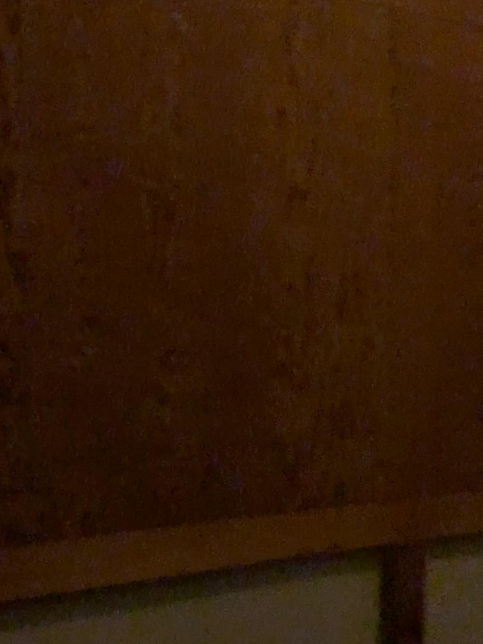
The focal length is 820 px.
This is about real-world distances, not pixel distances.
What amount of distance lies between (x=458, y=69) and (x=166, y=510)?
1.24m

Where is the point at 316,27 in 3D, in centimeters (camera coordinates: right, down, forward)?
(16, -64, 179)

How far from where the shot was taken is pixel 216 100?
1.68 meters

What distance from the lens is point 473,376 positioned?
2.03 metres

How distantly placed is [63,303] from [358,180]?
28.8 inches

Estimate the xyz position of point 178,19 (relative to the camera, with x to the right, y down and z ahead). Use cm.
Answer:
(-13, -60, 163)

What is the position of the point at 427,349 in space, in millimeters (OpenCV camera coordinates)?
(442, 65, 1957)

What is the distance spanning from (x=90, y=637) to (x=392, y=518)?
744 mm

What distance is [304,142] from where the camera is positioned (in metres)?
1.78

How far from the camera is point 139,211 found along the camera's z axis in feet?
5.26

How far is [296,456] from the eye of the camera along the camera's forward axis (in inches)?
70.7

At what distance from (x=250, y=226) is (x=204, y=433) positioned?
44 centimetres

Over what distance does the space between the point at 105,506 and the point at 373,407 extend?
2.17 feet

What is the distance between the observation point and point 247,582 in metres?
1.77

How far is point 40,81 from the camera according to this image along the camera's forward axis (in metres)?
1.50

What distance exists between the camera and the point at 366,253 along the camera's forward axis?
6.13ft

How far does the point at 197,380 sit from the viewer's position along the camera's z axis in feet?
5.50

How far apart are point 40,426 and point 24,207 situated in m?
0.40
